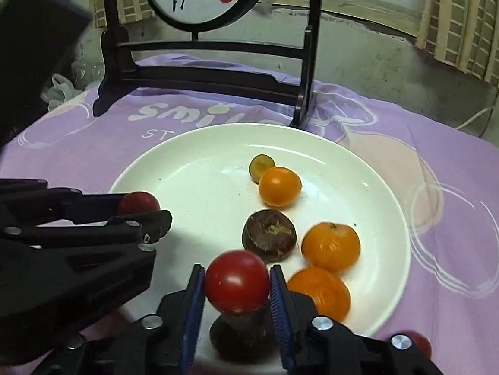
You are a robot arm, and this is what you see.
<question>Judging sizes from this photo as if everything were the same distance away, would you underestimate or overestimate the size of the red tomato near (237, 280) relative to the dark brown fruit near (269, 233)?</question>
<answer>overestimate</answer>
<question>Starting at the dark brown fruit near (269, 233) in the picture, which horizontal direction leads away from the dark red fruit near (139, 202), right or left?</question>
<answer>right</answer>
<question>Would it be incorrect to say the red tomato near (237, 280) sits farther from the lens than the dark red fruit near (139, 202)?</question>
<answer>yes</answer>
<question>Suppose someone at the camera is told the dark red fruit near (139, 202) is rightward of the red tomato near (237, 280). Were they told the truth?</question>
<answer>no</answer>
